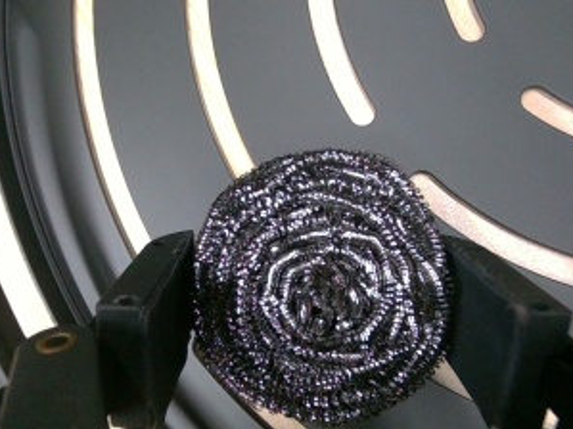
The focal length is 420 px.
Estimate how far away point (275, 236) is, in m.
0.07
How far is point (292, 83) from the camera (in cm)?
13.0
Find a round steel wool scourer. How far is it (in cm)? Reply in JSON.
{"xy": [322, 307], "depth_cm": 6.8}
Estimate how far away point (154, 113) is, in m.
0.14
